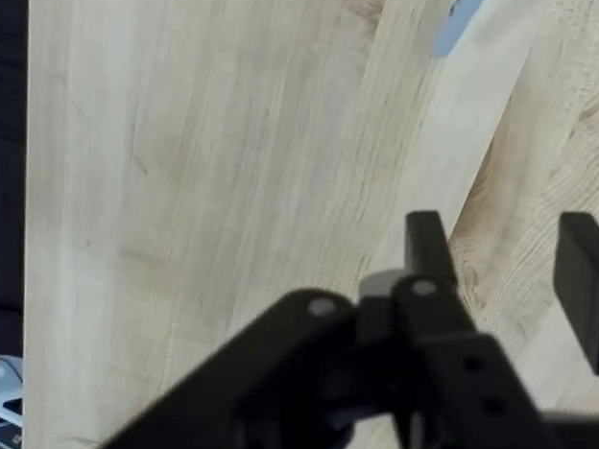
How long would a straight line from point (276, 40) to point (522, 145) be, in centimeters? 15.8 cm
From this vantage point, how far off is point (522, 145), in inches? 16.2 in
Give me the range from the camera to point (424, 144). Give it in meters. 0.421 m
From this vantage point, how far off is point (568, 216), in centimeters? 15.7 cm
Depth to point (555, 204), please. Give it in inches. 17.0 in
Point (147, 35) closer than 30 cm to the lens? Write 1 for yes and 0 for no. 0
